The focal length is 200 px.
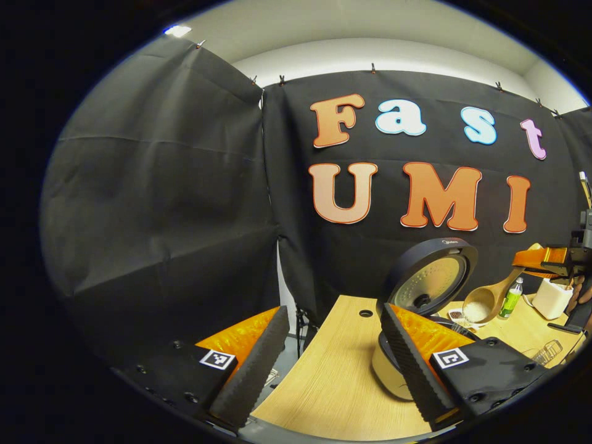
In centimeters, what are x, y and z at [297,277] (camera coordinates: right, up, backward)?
(0.1, -36.4, -111.1)

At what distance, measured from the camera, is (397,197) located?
0.748 metres

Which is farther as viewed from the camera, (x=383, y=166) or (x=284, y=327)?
(x=383, y=166)

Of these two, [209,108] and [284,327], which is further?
[209,108]

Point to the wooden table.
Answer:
(331,376)

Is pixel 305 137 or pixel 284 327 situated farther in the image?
pixel 305 137

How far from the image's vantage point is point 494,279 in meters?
0.522

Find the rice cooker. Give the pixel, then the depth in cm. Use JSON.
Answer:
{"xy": [390, 370], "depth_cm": 25.4}

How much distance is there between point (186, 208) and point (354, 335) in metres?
0.740

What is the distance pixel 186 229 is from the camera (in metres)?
0.572

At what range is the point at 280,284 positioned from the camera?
1.164 metres

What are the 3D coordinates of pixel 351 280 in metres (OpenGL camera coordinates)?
(0.269, -0.335, -0.922)

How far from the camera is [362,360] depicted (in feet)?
1.363

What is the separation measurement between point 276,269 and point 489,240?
1106 millimetres

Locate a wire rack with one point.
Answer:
[544,353]

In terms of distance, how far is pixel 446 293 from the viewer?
1.147 ft

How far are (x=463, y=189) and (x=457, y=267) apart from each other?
1.676 feet

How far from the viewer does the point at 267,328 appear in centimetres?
11.3

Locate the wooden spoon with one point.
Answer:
(483, 298)

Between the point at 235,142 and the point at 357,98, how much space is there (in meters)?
0.639

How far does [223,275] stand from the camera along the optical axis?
69.6 centimetres
